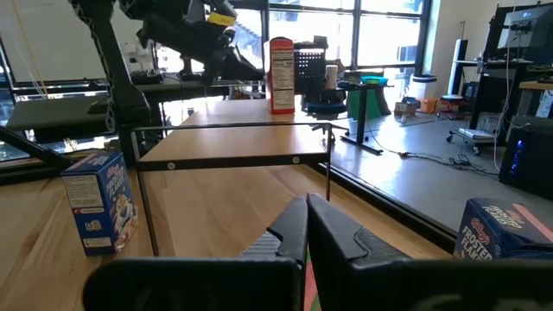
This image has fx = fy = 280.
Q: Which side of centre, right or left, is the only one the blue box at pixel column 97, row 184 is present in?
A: left
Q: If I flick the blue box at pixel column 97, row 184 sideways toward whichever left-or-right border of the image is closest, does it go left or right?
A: left
